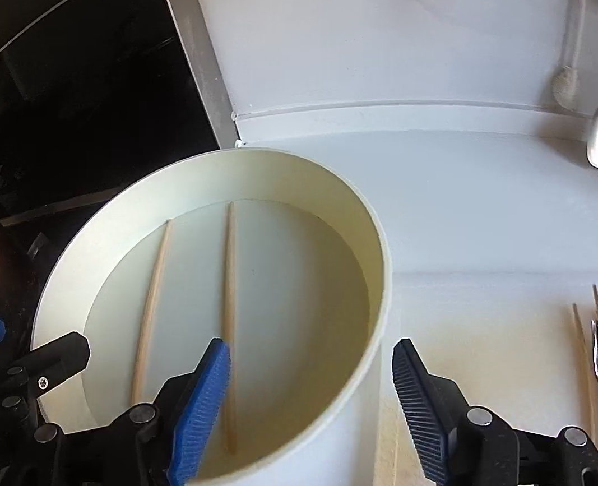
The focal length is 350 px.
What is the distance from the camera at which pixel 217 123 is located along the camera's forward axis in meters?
0.399

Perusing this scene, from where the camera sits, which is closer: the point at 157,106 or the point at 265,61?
the point at 157,106

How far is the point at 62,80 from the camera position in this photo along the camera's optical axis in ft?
1.071

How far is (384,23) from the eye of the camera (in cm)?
34.1

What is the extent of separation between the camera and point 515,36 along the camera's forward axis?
12.32 inches

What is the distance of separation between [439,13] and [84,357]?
45.8 centimetres

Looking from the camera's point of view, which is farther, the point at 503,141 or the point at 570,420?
the point at 503,141

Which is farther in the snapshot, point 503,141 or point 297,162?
point 503,141

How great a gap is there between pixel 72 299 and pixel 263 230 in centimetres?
19.7

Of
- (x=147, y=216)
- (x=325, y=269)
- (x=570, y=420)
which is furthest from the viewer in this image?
(x=147, y=216)

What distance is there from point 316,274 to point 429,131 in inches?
11.15

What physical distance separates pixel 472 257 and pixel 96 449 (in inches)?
11.85

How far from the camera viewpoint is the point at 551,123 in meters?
0.376

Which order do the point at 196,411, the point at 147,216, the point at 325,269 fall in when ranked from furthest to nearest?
the point at 147,216 > the point at 325,269 > the point at 196,411

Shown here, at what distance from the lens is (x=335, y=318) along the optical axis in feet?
0.805

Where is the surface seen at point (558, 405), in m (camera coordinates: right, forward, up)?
(0.183, 0.172, -0.111)

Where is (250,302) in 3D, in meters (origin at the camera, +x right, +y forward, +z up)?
(-0.039, 0.267, -0.047)

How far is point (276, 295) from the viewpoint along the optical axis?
268 mm

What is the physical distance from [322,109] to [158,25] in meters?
0.235

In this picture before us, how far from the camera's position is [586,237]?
0.267 m

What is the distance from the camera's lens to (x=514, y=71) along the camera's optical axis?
13.74 inches

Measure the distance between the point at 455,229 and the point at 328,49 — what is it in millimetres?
261

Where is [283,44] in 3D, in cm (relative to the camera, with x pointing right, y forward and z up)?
(-2.0, 37.5, 24.6)
